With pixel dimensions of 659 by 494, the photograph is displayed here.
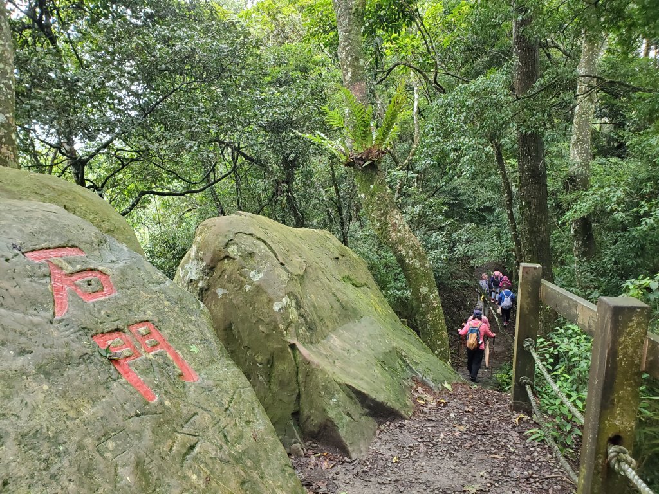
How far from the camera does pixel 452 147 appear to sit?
846cm

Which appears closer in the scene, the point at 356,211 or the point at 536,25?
the point at 536,25

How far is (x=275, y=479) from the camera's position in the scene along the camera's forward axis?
2.68m

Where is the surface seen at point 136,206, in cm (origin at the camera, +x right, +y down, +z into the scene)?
(-544, -115, 1145)

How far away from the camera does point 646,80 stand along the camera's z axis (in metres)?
6.05

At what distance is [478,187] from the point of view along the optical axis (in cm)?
1349

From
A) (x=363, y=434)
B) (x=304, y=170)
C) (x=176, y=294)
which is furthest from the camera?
(x=304, y=170)

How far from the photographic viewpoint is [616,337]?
231 cm

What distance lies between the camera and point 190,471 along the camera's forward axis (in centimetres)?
227

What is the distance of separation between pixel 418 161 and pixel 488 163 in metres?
1.84

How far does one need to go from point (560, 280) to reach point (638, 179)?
103 inches

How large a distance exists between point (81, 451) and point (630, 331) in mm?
2992

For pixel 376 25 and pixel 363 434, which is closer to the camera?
pixel 363 434

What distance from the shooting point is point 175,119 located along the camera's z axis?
828 cm

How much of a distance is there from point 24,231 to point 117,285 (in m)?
0.70

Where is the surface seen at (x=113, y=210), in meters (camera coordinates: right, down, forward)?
(-2.45, -0.41, 4.60)

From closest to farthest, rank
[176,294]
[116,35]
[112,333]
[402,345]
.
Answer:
[112,333] → [176,294] → [402,345] → [116,35]

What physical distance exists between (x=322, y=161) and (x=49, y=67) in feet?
20.7

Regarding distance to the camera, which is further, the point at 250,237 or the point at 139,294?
the point at 250,237

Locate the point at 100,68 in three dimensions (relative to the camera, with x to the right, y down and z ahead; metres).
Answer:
(-4.12, -3.21, 7.30)

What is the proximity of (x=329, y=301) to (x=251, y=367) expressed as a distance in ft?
4.84

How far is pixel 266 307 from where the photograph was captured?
4055 mm

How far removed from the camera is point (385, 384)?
14.7ft
